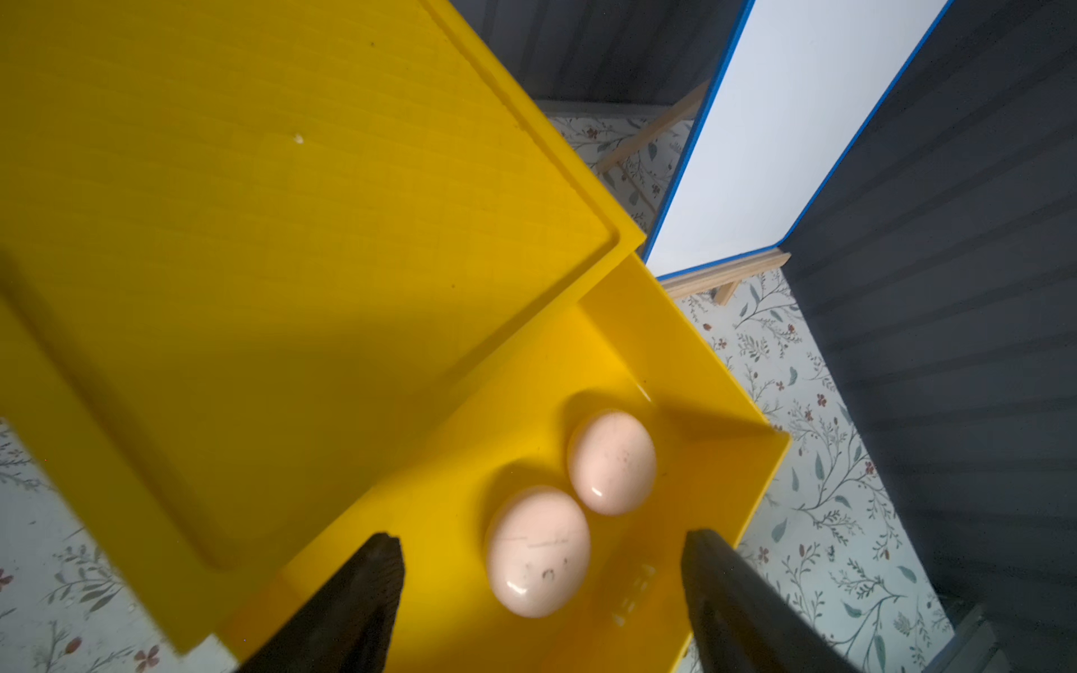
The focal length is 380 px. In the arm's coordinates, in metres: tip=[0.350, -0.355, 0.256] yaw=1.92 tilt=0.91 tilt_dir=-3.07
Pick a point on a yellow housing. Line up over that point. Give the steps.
Yellow housing: pixel (291, 233)
Spot straight below the gripper: (482, 532)
Gap right in the image ≈ -0.075 m
Gap up in the image ≈ 0.081 m
Image right, in the arm's axes = (cos(yaw), sin(yaw)) = (cos(1.92), sin(1.92)) = (-0.342, 0.940)
Image up, in the arm's axes = (-sin(yaw), cos(yaw)) = (-0.940, -0.342)
Move = gap right × image right + gap up × image up = -0.075 × (-0.342, 0.940) + 0.081 × (-0.940, -0.342) = (-0.050, -0.098) m
Goal = tip + move = (0.350, -0.355) + (-0.050, -0.098) = (0.300, -0.453) m
Length of the move = √((-0.050)² + (-0.098)²) = 0.110 m
Lined up already (within 0.02 m)? 0.110 ≥ 0.02, so no
